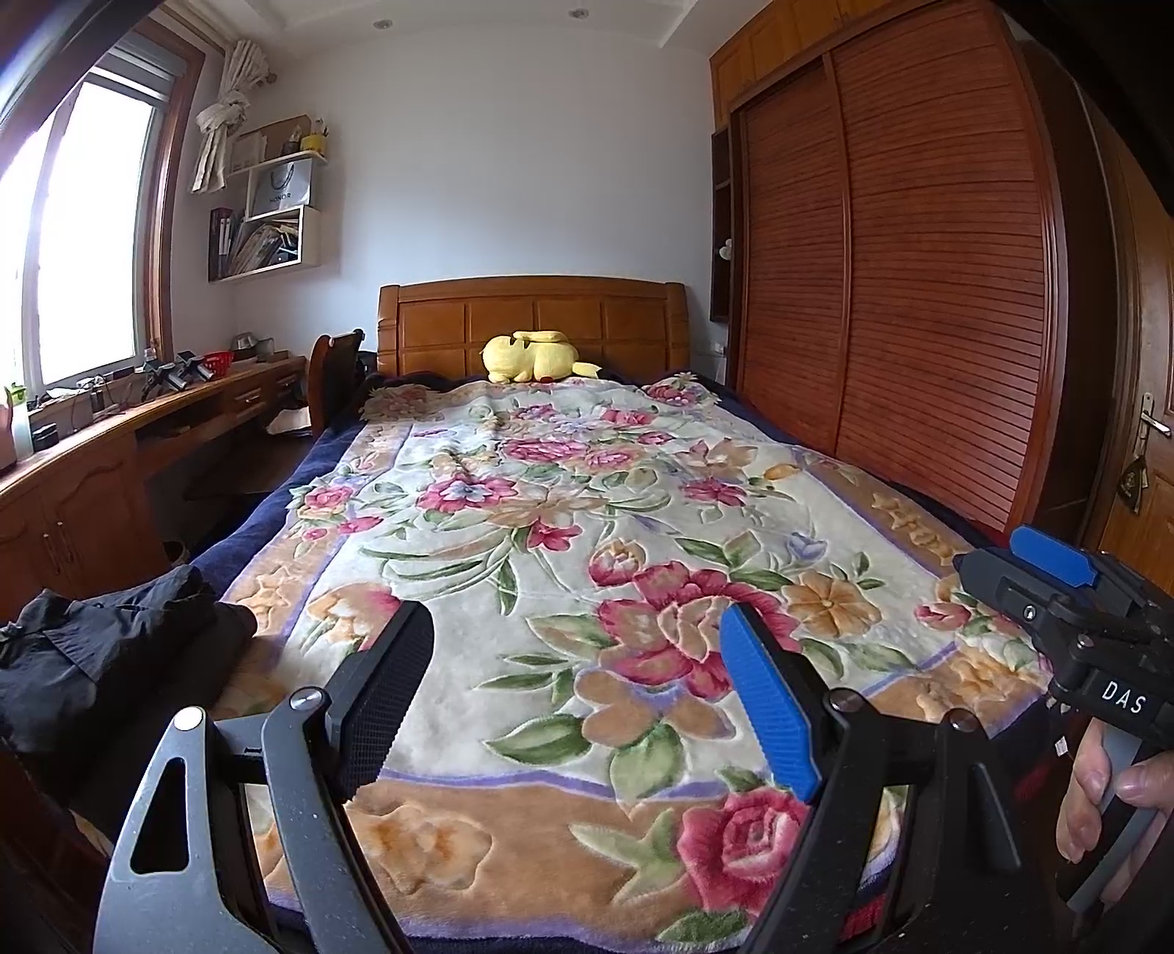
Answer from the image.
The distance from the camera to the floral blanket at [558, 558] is 0.68 meters.
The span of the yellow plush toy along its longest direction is 0.36 meters.
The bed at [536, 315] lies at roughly 1.83 meters from the camera.
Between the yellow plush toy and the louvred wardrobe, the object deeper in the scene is the yellow plush toy.
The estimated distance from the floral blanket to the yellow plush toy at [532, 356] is 1.17 meters.
